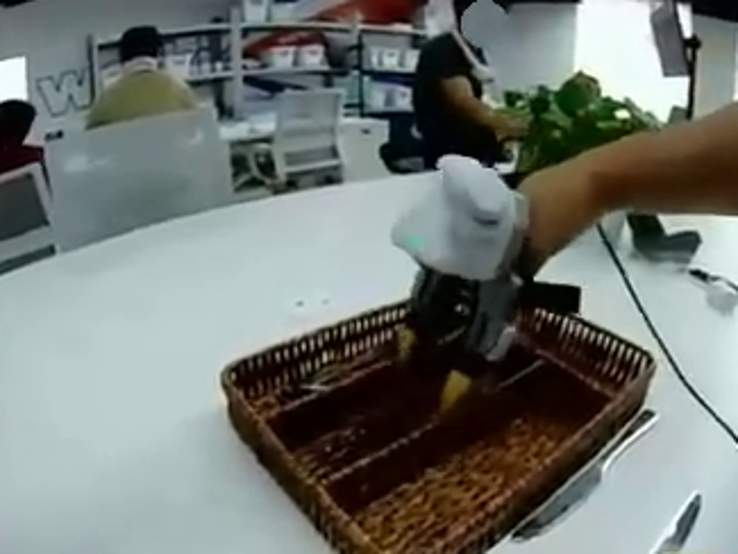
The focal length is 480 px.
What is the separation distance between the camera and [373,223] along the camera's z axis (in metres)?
0.956

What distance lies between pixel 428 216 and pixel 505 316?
0.099 metres

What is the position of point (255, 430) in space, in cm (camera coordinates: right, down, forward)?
(-8.7, 11.6, 34.6)

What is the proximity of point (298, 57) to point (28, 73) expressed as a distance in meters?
2.908

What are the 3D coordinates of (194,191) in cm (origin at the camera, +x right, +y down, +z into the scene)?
(-43.4, -22.6, 114.2)

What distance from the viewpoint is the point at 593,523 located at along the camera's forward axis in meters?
0.297

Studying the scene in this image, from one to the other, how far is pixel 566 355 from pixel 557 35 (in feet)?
20.166

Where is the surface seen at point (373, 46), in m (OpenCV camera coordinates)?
(0.060, -2.658, 5.049)

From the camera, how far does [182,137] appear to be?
1.114 metres

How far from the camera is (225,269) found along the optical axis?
752 mm

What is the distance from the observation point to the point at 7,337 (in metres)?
0.565

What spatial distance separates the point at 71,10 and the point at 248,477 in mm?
5339

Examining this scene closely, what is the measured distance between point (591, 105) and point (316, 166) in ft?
7.468

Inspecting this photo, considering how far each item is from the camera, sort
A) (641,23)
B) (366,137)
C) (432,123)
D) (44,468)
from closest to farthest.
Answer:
(44,468)
(432,123)
(366,137)
(641,23)

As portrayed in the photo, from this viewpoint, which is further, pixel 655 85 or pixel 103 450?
pixel 655 85

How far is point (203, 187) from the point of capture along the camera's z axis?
1.155 m

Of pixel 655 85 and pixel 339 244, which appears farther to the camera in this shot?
pixel 655 85

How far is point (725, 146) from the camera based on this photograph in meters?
0.239

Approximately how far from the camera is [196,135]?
1.135 m

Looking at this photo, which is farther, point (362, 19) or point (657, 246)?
point (362, 19)

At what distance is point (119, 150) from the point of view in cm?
102.8

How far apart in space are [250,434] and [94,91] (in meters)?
5.016

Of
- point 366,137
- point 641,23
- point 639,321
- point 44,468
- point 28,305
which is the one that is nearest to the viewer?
point 44,468
